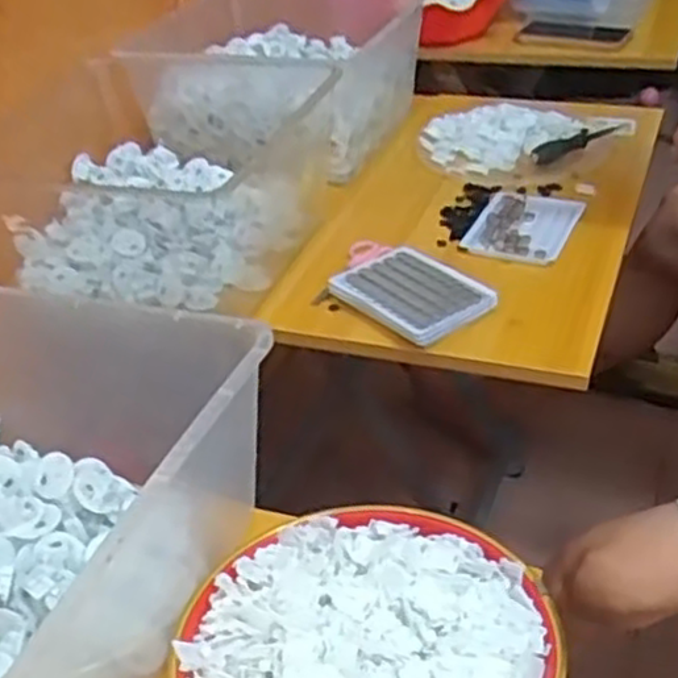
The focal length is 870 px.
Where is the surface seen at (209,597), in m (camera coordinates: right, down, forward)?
(-0.078, 0.156, 0.508)

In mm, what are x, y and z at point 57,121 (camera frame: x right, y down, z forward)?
(-289, -216, 953)

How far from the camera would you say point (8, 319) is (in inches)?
27.22

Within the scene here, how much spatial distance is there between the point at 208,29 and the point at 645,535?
82.1cm

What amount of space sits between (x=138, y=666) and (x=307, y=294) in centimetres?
43.6

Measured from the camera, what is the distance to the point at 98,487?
0.586m

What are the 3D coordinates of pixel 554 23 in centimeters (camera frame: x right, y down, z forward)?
(31.6, -45.0, 136.4)

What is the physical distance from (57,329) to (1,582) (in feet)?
0.754

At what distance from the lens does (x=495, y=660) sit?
45.2 centimetres

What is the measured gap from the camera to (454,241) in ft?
2.945

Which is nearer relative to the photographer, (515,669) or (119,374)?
(515,669)

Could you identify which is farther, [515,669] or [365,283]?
[365,283]

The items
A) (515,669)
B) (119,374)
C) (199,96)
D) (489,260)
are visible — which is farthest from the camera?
(199,96)

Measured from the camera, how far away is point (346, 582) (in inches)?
19.80

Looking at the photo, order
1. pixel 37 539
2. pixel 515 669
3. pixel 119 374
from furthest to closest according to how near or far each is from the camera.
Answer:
pixel 119 374 > pixel 37 539 > pixel 515 669

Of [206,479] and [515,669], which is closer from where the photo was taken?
[515,669]

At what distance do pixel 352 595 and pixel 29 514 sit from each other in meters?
0.228

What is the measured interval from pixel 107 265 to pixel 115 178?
0.130 metres

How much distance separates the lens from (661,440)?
1.353 metres

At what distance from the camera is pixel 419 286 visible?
0.805 meters

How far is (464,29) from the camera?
1324 millimetres

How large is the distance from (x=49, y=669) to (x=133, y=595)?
2.66 inches

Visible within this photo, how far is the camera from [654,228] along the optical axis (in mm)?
1175
